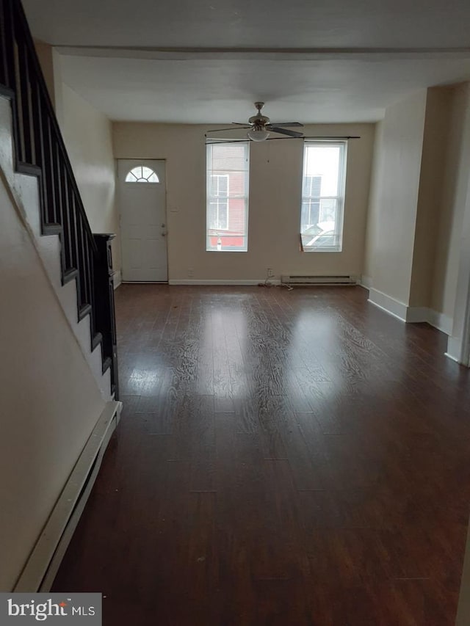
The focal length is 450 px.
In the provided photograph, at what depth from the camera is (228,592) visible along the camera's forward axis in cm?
168

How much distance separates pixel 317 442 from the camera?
2.77 meters

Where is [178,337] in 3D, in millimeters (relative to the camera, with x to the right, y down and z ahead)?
(-624, 266, 4961)

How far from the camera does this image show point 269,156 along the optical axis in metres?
7.76

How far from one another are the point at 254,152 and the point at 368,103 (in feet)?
7.38

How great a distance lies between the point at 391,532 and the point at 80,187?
5.27 metres

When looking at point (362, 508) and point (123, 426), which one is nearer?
point (362, 508)

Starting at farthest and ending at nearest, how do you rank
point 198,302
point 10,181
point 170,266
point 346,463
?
point 170,266 > point 198,302 > point 346,463 > point 10,181

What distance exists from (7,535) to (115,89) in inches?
203

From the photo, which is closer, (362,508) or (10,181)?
(10,181)

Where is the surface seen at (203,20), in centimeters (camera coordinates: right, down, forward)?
(-23, -210, 325)

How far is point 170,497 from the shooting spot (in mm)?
2223

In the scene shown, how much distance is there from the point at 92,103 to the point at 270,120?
2.71 metres

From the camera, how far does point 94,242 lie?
2.74 metres

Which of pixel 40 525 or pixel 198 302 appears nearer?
pixel 40 525

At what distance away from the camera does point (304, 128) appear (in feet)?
25.3

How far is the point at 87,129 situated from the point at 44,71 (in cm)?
238

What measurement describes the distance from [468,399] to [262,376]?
5.24 ft

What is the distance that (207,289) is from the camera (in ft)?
25.6

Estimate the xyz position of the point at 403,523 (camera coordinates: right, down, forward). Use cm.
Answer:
(77, 96, 206)

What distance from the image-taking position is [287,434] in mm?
2865

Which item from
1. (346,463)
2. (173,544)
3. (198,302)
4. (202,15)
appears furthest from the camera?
(198,302)

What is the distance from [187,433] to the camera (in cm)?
287
